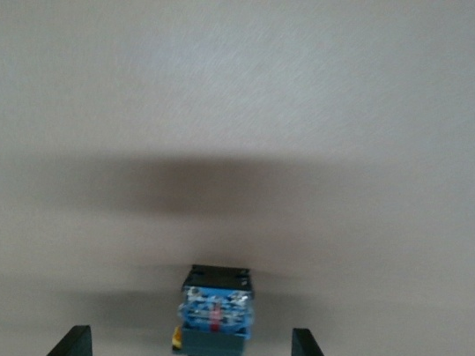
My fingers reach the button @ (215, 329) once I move 10 millimetres right, 4 millimetres up and 0 millimetres back.
